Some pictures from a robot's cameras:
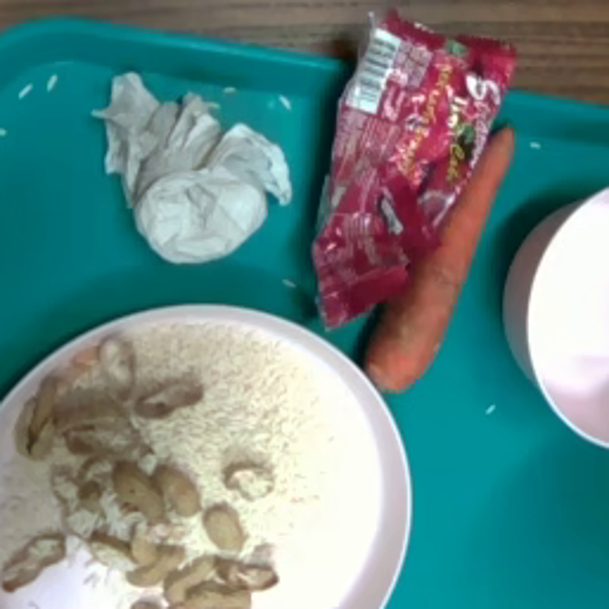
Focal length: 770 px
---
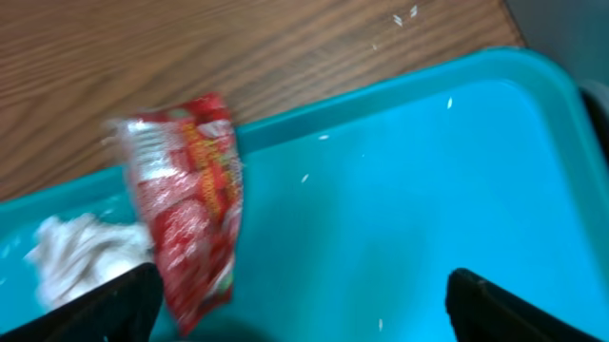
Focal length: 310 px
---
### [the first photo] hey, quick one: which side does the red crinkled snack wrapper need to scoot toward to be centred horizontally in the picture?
left

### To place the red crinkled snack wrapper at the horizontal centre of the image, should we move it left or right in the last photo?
right

